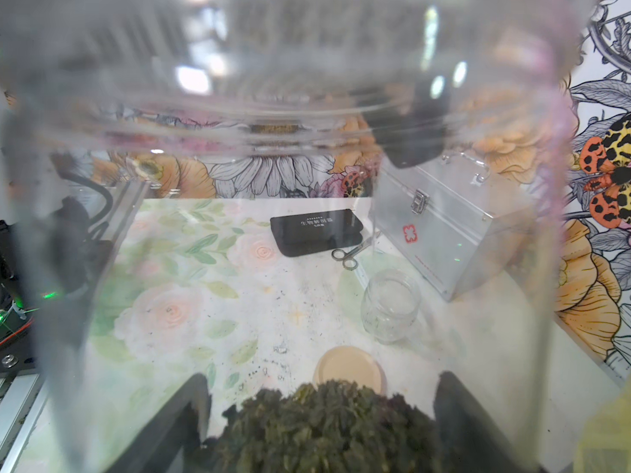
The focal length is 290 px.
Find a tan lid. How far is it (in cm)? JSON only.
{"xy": [345, 363], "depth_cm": 36.9}
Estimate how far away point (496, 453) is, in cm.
6.4
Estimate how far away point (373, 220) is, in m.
0.62
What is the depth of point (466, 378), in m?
0.36
